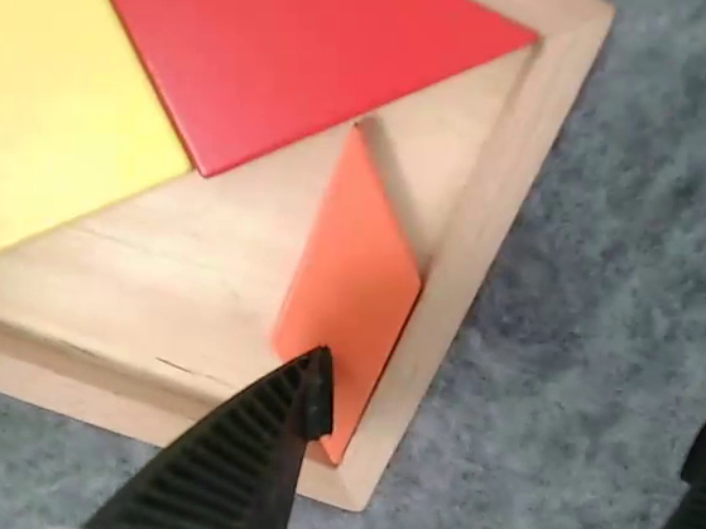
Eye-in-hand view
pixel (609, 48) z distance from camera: 12 cm
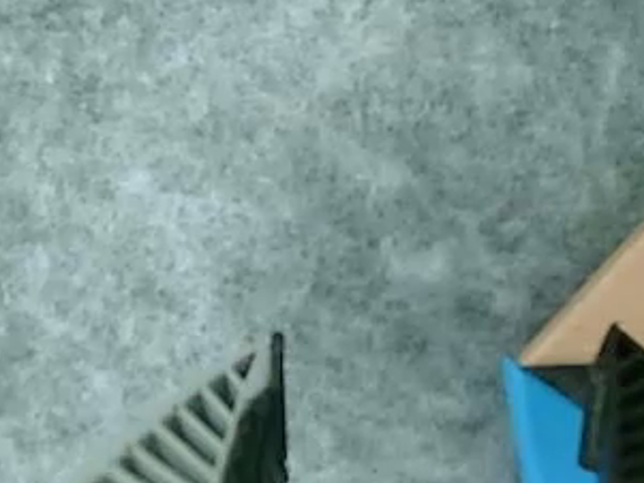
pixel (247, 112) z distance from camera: 14 cm
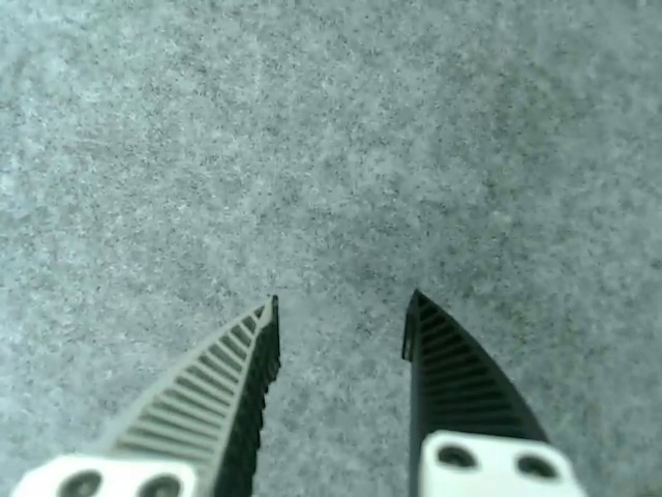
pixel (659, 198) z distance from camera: 19 cm
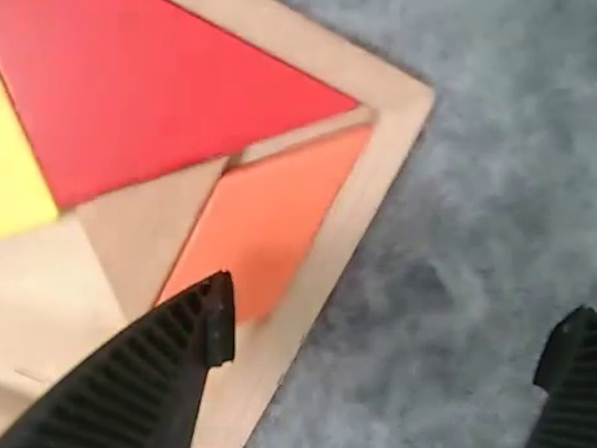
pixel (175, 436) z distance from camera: 9 cm
